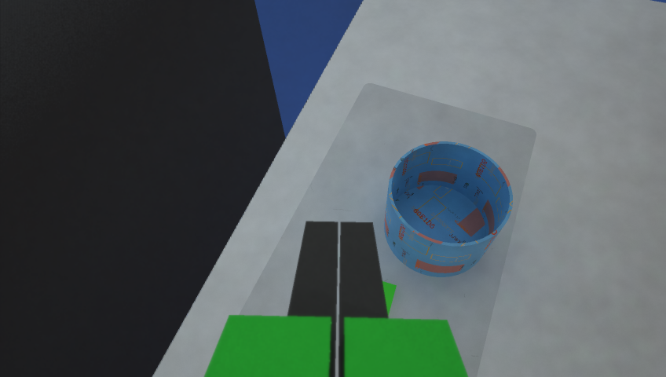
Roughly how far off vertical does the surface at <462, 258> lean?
~0°

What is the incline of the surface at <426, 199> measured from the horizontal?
~0°

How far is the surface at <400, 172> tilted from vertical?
~0°

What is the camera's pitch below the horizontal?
~59°

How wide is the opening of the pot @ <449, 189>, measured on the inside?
~11.3 cm

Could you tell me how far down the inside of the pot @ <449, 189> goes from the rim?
~8.1 cm

